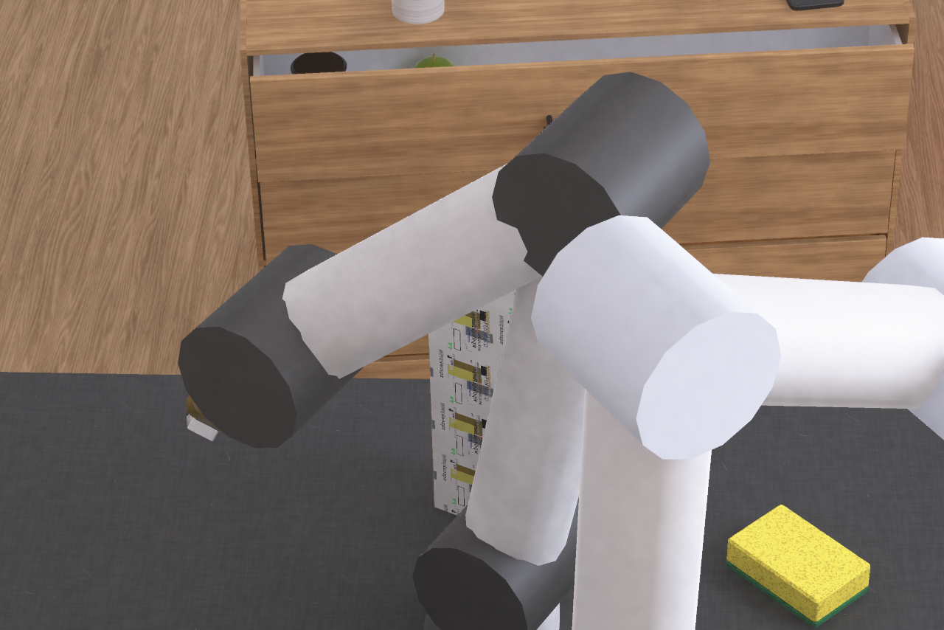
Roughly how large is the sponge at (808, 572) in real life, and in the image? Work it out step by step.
Physical span ≈ 11.0 cm
Edges: (745, 527), (851, 603)
Span in pixels = √((851 - 745)² + (603 - 527)²) = 130 px
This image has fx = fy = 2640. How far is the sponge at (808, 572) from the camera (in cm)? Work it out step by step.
Distance from the camera = focal length × physical span / span in pixels = 2640 × 11.0 / 130 = 223.4 cm
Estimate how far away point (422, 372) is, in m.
3.699
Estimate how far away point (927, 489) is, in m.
2.340
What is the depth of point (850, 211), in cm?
357.3
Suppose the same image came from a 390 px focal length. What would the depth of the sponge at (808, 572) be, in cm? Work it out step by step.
Distance from the camera = focal length × physical span / span in pixels = 390 × 11.0 / 130 = 33.0 cm
